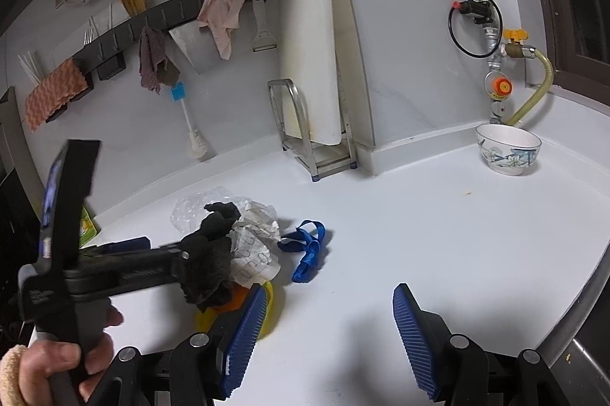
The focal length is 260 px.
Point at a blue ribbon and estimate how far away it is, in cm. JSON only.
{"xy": [307, 251], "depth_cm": 25.9}
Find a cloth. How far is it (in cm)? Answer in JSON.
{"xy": [210, 267], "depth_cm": 17.9}
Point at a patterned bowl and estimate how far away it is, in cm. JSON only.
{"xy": [508, 149], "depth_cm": 29.6}
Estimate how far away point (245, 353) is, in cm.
8.5
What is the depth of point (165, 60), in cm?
32.2
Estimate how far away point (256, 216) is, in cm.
24.1
